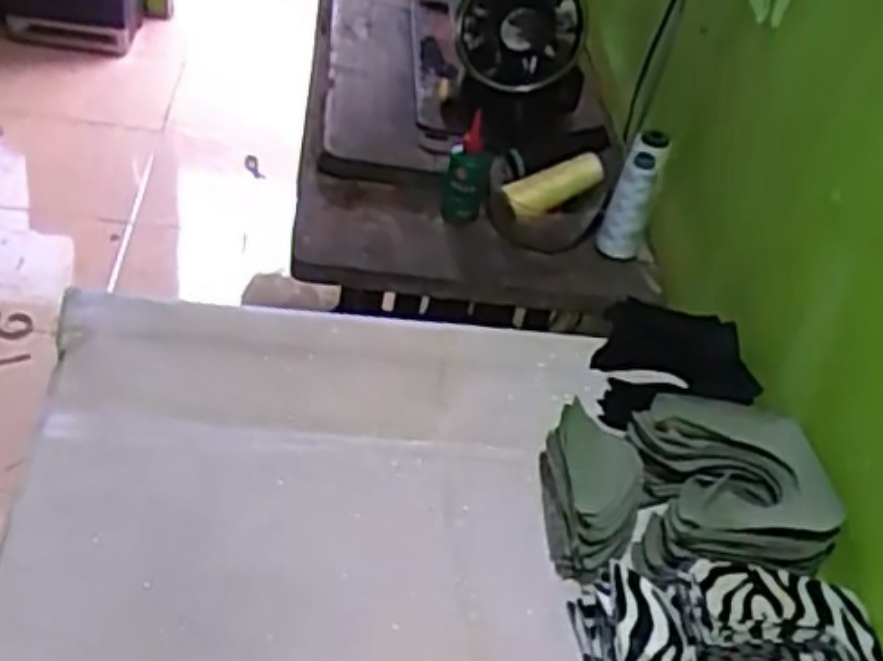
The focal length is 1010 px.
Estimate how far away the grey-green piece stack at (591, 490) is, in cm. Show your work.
Endpoints: (577, 400), (577, 581)
Actual size ≈ 13.8 cm
Size in the image = 581 - 400 = 181 px
Depth = focal length · actual size / size in the image = 1010 · 13.8 / 181 = 77.0 cm
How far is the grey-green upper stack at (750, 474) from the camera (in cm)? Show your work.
Endpoints: (644, 503), (843, 505)
Actual size ≈ 15.5 cm
Size in the image = √((843 - 644)² + (505 - 503)²) = 199 px
Depth = focal length · actual size / size in the image = 1010 · 15.5 / 199 = 78.7 cm
